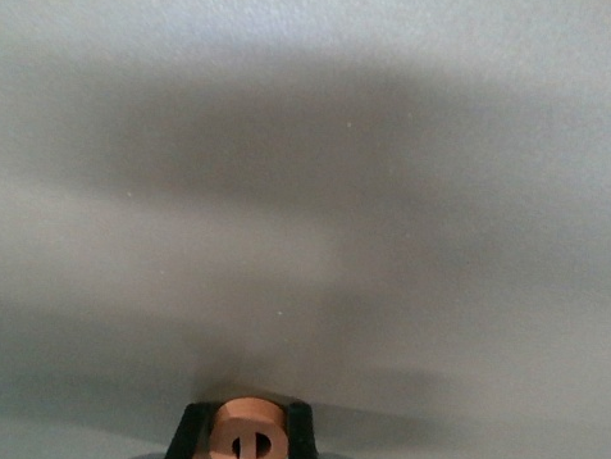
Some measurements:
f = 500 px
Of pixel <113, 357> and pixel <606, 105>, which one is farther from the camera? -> Pixel <113, 357>
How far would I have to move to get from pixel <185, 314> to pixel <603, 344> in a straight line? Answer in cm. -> Around 12.3 centimeters
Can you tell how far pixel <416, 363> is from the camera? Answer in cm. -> Around 14.9 centimeters
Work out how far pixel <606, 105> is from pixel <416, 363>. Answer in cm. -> Around 8.4 centimeters
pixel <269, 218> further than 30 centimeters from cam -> No
